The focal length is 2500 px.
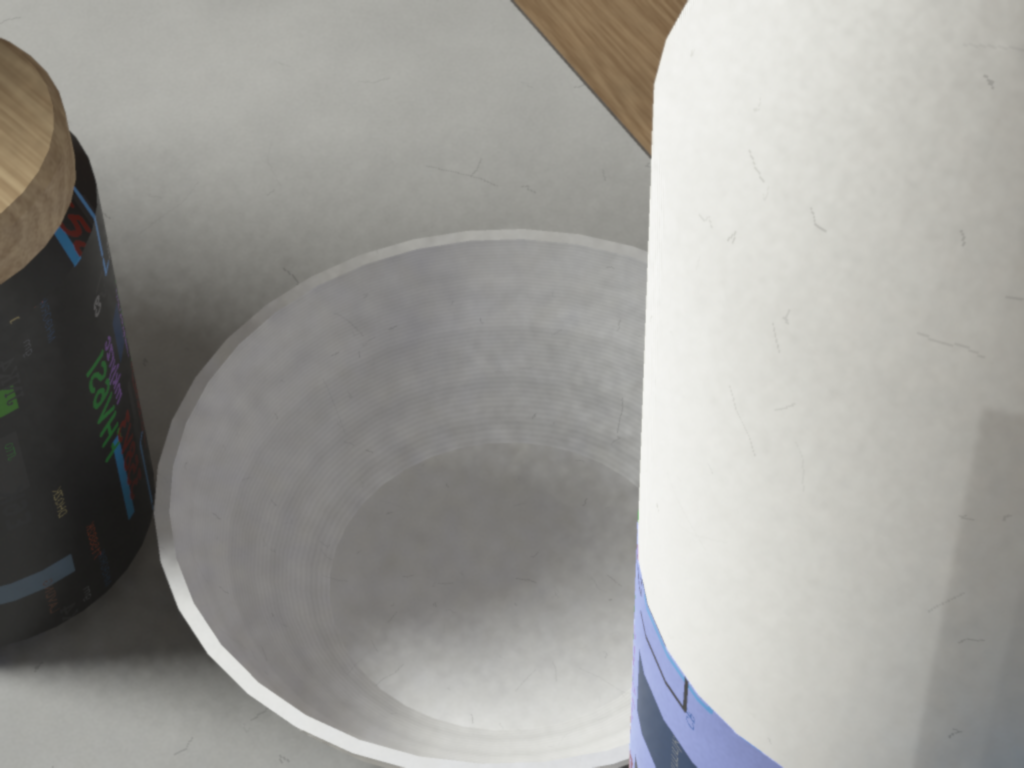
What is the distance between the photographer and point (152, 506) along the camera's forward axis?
0.528m

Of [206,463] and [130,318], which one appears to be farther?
[130,318]

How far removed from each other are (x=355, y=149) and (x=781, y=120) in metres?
0.363

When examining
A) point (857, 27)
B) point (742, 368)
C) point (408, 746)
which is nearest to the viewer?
point (857, 27)

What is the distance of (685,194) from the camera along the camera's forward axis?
266 mm

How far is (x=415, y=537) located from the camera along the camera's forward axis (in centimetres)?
52.5

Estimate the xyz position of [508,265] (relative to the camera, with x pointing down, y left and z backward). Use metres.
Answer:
(-0.026, 0.001, -0.538)

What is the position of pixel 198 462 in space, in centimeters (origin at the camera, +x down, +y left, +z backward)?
(1.6, 6.3, -50.5)

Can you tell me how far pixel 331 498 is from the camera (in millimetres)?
528

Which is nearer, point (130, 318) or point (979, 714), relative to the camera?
point (979, 714)

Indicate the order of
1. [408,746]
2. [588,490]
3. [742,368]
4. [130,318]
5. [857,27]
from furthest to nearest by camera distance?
[130,318] > [588,490] > [408,746] > [742,368] > [857,27]

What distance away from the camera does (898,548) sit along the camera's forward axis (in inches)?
10.57

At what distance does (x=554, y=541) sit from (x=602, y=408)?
0.110 feet

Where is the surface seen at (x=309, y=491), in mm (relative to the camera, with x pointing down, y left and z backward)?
(23, 43, -526)

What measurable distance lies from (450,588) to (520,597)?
1.5 cm

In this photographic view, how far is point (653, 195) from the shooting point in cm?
28.0

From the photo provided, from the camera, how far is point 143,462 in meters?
0.517

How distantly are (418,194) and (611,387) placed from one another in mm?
87

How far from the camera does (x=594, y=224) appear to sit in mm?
591

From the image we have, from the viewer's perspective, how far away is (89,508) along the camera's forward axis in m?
0.495
